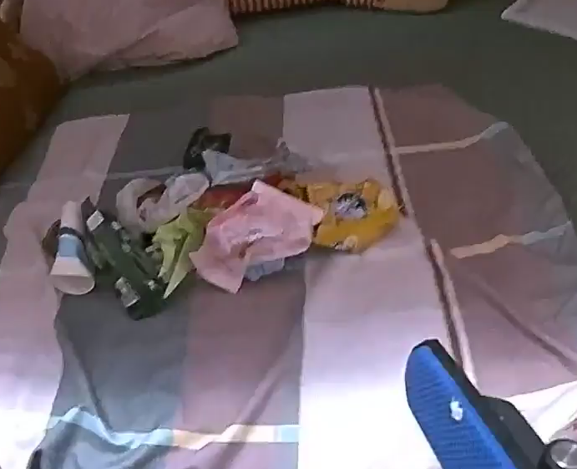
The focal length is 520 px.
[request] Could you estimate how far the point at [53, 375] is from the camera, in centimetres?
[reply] Approximately 44.6 cm.
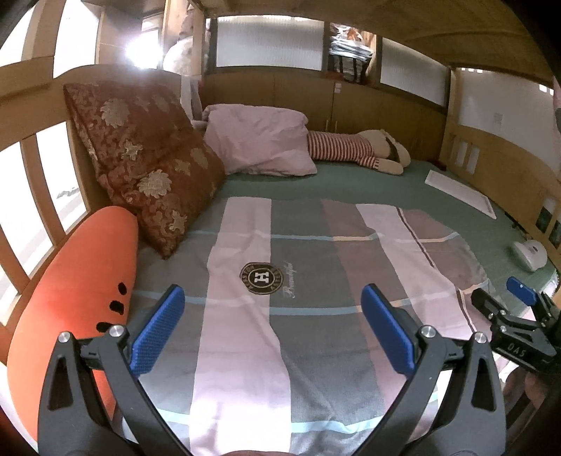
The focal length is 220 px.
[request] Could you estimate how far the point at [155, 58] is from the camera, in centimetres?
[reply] Approximately 101.5 cm.
